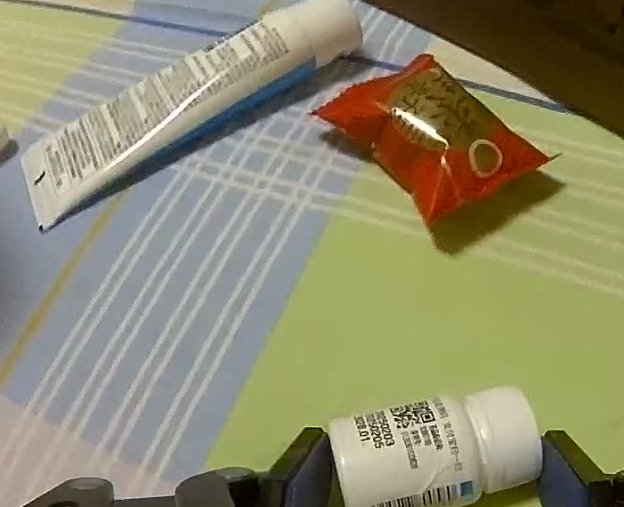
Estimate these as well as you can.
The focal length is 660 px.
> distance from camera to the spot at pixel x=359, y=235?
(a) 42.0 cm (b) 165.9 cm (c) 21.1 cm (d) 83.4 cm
c
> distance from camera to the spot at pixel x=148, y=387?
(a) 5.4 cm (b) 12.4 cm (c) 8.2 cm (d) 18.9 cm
d
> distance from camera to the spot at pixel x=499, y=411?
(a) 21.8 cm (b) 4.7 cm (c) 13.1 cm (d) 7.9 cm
c
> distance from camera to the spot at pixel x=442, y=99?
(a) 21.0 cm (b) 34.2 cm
a
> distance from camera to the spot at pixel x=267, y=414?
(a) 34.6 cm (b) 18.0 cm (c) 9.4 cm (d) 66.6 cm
b
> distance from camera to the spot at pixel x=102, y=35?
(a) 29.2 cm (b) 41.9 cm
a
